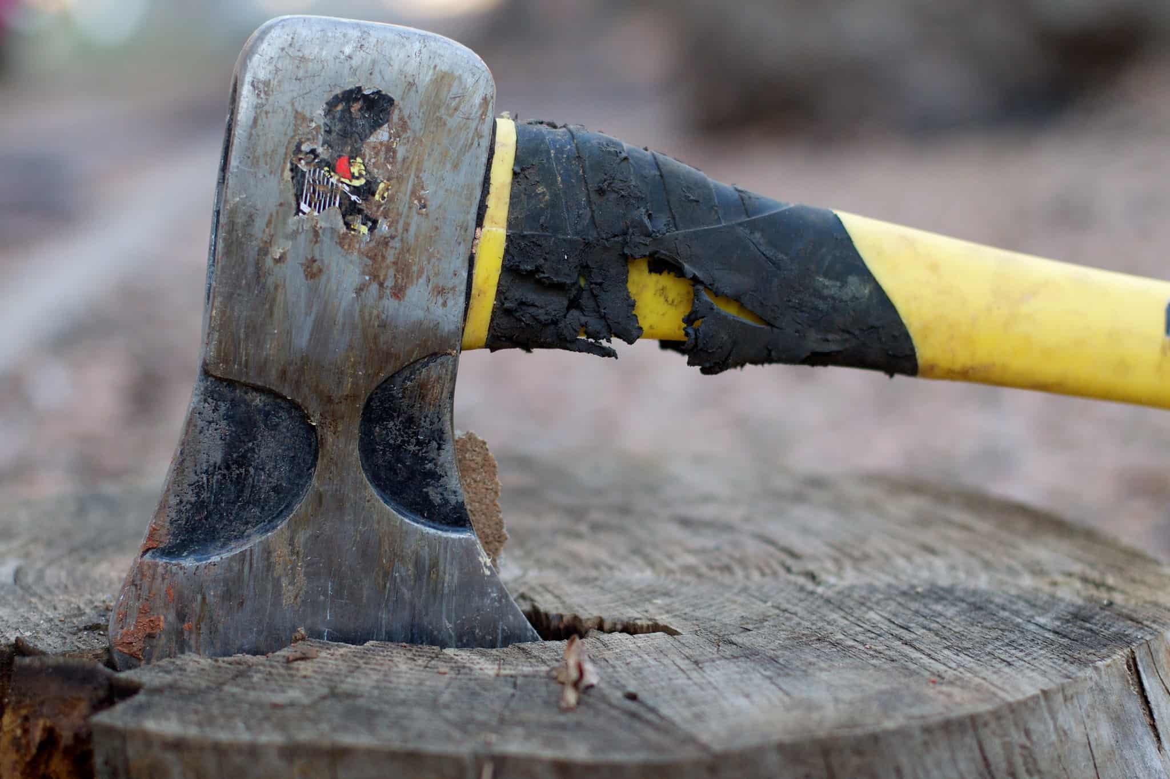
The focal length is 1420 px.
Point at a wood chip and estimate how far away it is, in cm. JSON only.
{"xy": [481, 491], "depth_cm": 38.2}
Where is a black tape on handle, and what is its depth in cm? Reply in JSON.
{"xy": [690, 242], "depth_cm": 36.0}
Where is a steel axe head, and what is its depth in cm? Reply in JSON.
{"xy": [330, 364], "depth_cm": 33.8}
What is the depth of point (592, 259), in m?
0.354
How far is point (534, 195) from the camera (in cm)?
34.9
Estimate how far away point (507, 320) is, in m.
0.353
